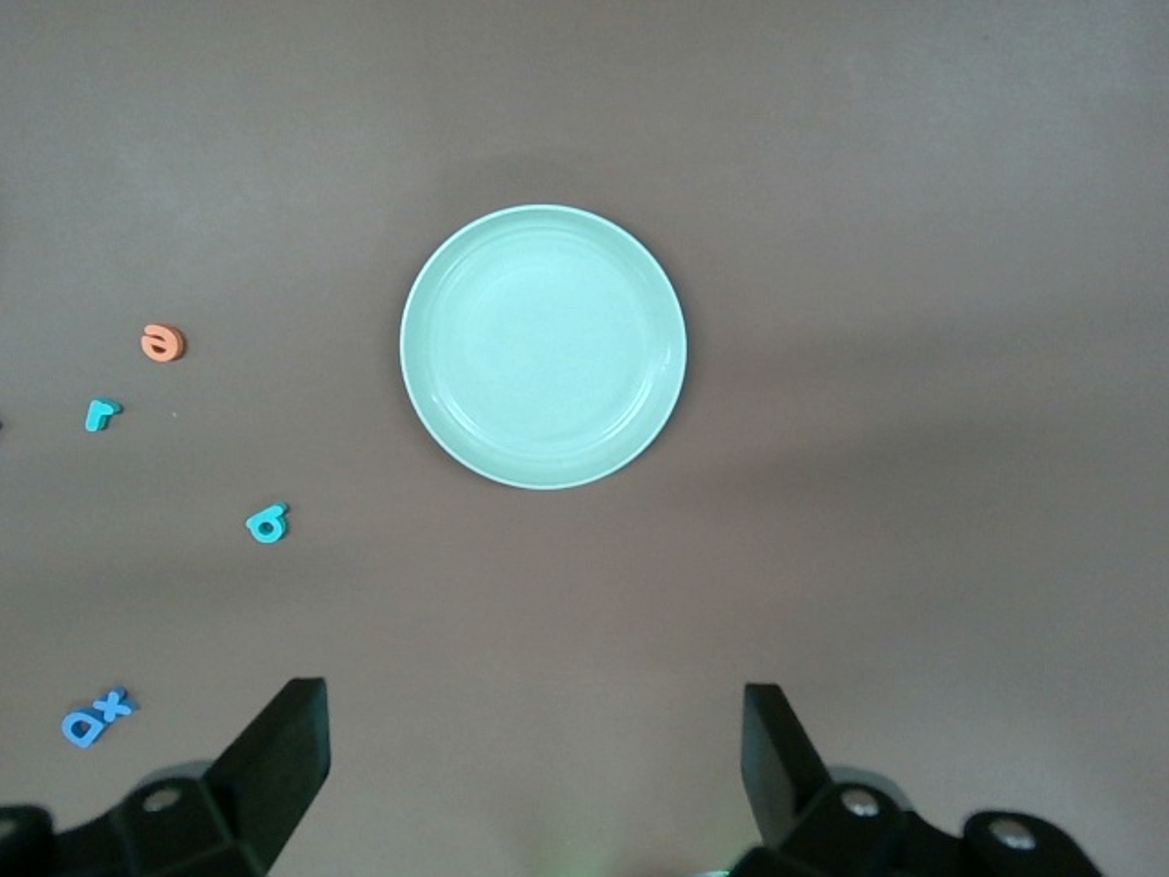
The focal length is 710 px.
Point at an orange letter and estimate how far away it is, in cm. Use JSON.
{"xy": [165, 342], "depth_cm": 49.8}
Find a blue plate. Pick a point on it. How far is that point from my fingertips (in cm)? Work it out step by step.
Where the fingertips would meet: pixel (542, 698), depth ≈ 16.4 cm
Blue plate: pixel (545, 329), depth ≈ 50.7 cm
Forward = object depth - fingertip depth = 50.7 - 16.4 = 34.3 cm
Right of the fingertips ≈ -2.1 cm
Down from the fingertips ≈ -14.0 cm
Straight-line distance = √(forward² + right² + down²) = √(34.3² + (-2.1)² + (-14.0)²) = 37.1 cm
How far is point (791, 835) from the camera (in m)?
0.099
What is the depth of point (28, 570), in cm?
55.2
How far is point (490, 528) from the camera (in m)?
0.552
